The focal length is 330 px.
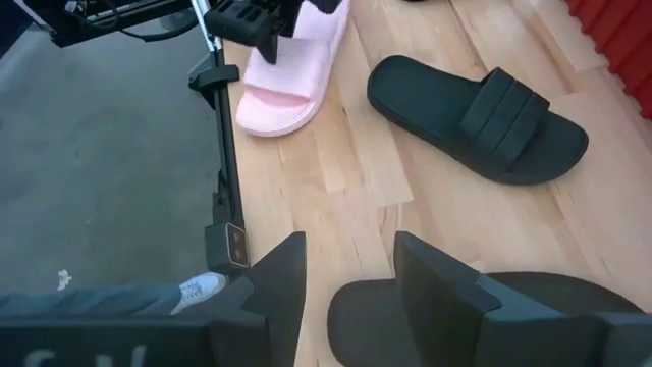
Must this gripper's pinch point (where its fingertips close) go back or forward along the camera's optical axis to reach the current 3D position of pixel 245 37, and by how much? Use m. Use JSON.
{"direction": "forward", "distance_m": 0.199}

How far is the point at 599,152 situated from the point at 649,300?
0.489 feet

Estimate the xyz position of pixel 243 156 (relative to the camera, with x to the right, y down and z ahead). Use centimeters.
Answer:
(-10.1, -3.8, 42.2)

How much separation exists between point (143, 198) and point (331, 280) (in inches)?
51.10

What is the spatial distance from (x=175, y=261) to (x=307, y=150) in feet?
3.511

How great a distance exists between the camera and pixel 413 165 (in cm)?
38.0

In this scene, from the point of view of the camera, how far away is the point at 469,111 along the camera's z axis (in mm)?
328

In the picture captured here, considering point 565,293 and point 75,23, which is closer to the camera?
point 565,293

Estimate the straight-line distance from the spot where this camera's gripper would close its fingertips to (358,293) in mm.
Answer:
231

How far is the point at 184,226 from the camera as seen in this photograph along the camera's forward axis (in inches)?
51.75

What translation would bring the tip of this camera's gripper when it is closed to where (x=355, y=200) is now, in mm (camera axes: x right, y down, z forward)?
(26, -2, 267)

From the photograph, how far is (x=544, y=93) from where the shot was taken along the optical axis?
38.5 cm

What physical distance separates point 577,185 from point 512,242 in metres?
0.094

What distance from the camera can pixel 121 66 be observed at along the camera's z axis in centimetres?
171.1

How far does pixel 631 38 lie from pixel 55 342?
19.71 inches

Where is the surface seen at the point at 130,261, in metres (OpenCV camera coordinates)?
(-0.760, 0.298, 1.297)

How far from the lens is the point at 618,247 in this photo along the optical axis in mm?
315

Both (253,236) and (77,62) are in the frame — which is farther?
(77,62)

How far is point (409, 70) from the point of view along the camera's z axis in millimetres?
392

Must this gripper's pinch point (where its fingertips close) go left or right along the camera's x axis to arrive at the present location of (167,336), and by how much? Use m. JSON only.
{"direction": "left", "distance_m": 0.027}

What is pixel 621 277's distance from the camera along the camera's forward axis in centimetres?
30.6

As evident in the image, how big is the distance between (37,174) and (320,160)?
1753 mm

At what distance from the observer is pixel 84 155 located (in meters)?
1.531

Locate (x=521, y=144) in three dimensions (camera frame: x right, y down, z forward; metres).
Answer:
(0.194, -0.041, 0.322)

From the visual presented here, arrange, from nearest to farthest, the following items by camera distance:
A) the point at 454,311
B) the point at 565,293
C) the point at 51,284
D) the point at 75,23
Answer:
the point at 454,311, the point at 565,293, the point at 75,23, the point at 51,284

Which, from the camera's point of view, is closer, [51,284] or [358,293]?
[358,293]

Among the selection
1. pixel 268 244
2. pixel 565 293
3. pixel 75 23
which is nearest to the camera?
pixel 565 293
